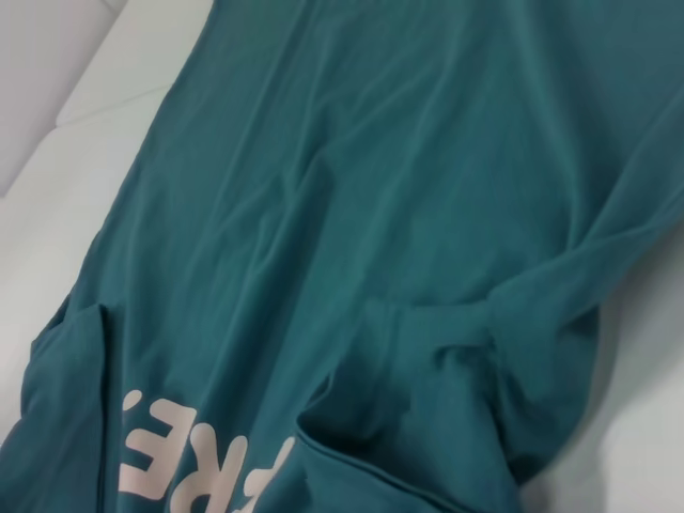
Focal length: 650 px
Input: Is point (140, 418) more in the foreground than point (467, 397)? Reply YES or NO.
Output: NO
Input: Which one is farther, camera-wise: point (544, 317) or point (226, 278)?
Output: point (226, 278)
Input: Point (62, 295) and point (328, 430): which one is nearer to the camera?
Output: point (328, 430)
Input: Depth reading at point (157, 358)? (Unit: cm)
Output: 39.1 cm
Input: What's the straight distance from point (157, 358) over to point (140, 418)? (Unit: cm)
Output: 4.3 cm
